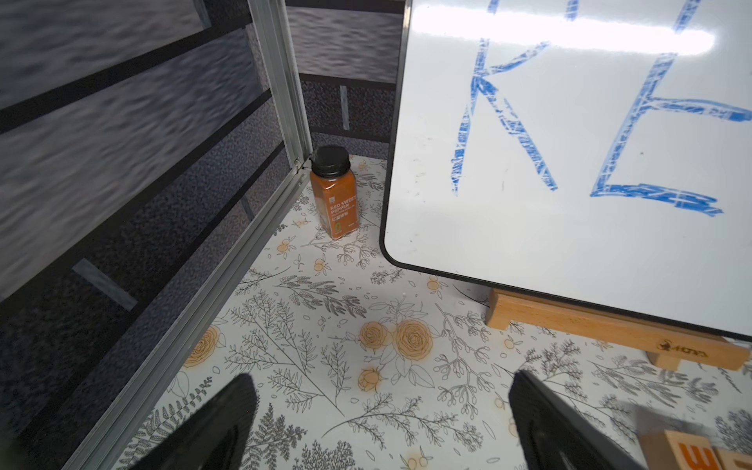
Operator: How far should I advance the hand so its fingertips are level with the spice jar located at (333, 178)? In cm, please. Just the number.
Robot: 22.1
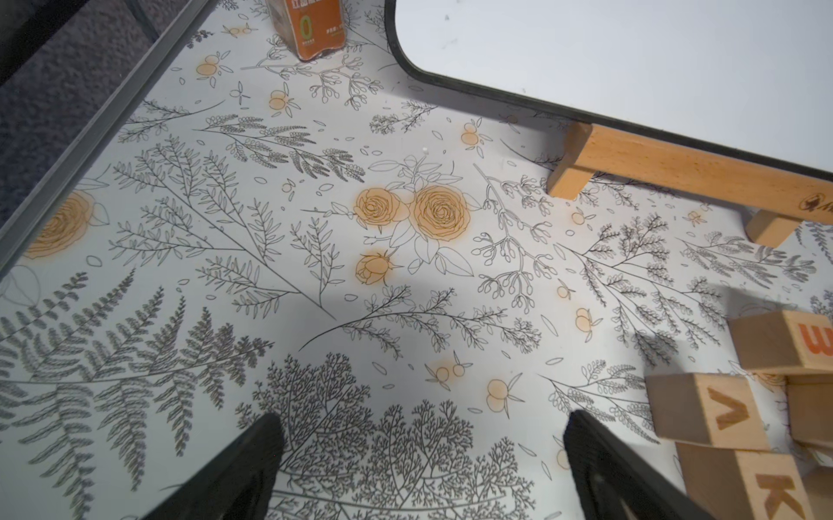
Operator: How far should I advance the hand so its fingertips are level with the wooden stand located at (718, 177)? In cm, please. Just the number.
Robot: 10.0
